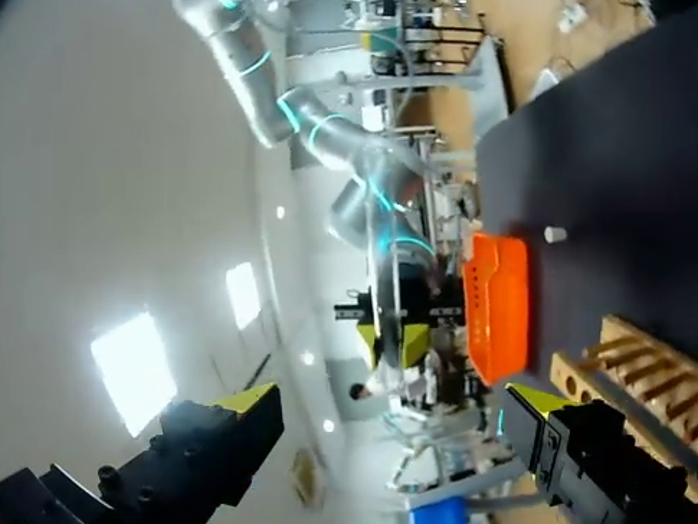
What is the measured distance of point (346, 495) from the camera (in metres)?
4.186

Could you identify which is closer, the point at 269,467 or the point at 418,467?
the point at 269,467

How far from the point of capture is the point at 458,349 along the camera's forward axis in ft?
15.747

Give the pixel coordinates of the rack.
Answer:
(655, 383)

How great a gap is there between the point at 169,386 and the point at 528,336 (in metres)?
2.138

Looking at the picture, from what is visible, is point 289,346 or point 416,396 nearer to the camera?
point 416,396

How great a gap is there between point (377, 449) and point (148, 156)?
598.7 centimetres

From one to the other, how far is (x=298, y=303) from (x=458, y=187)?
3.242 m

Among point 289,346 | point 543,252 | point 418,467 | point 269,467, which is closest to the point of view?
point 543,252

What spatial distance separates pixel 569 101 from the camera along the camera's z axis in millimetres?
276

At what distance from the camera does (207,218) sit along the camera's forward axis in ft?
9.049

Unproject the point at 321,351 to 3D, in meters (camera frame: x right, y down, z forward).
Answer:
(-0.562, 1.758, 5.833)

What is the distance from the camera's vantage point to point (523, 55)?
1399 millimetres

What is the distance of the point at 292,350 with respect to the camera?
424.6cm

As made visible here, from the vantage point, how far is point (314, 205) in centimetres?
542.2

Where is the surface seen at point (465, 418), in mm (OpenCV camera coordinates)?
(1099, 1523, 2537)

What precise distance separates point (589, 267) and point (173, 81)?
10.043 feet

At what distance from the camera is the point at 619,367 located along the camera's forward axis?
0.182 metres
